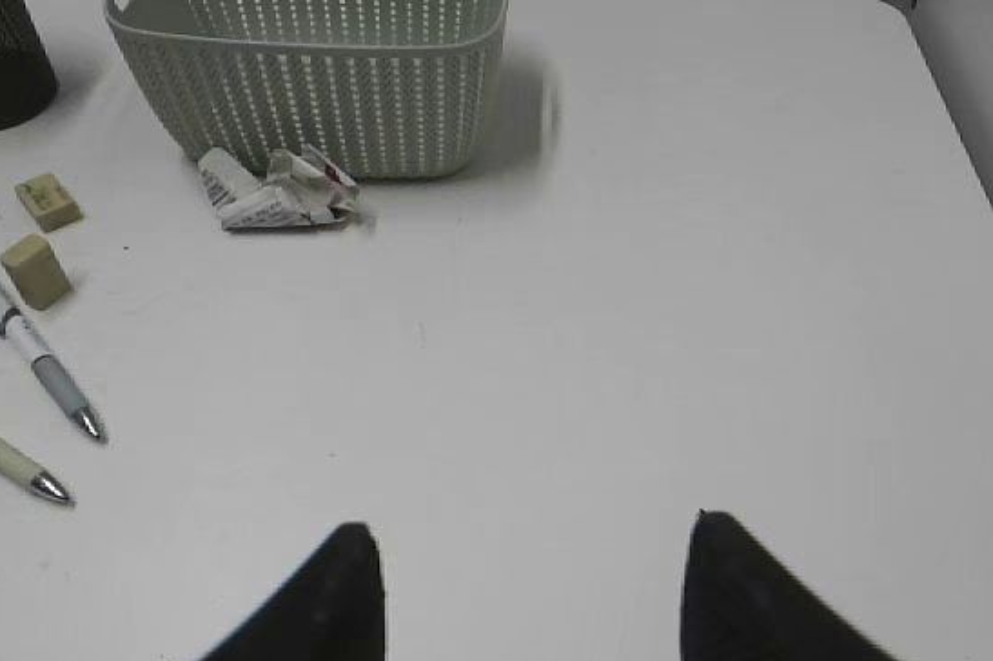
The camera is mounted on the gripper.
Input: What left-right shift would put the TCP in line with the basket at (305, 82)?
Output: left by 11.2 cm
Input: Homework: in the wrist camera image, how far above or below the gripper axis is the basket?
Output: up by 3.2 cm
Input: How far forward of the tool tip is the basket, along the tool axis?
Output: 39.2 cm
